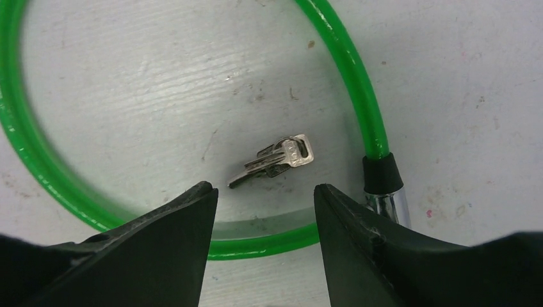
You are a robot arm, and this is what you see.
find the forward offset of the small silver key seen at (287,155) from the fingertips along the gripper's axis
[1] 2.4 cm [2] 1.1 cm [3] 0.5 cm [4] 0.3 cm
1

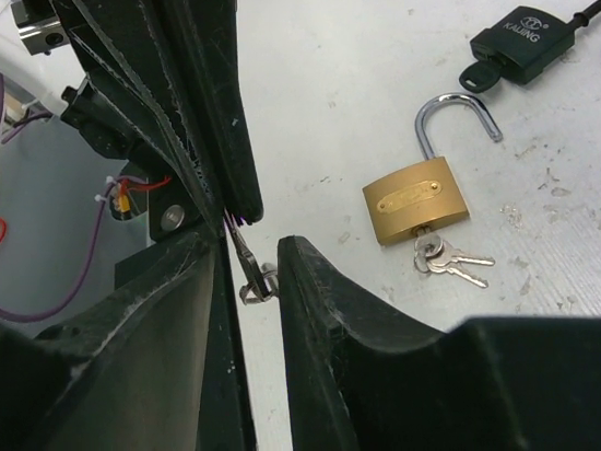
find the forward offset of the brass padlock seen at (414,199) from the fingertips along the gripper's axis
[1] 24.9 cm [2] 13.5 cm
2

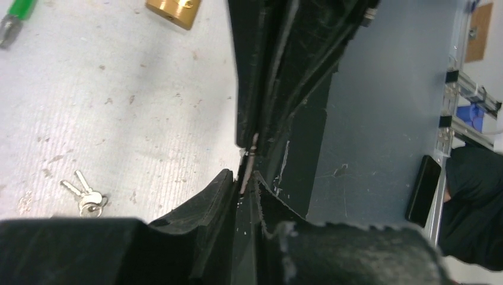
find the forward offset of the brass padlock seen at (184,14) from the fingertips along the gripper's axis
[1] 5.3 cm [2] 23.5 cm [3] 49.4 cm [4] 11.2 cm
2

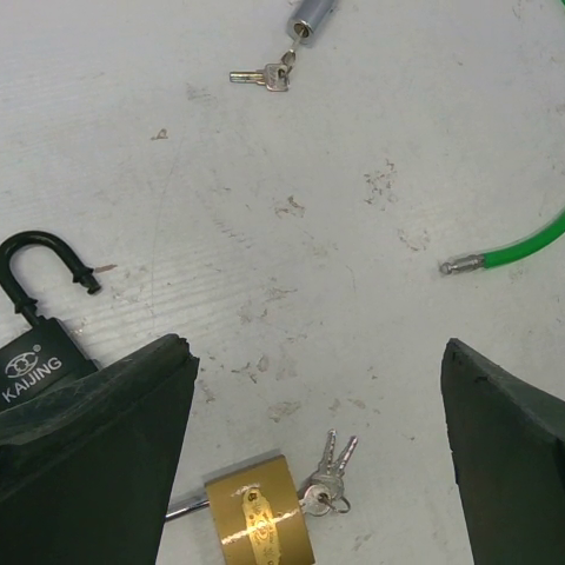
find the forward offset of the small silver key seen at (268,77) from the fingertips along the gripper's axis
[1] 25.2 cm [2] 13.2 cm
1

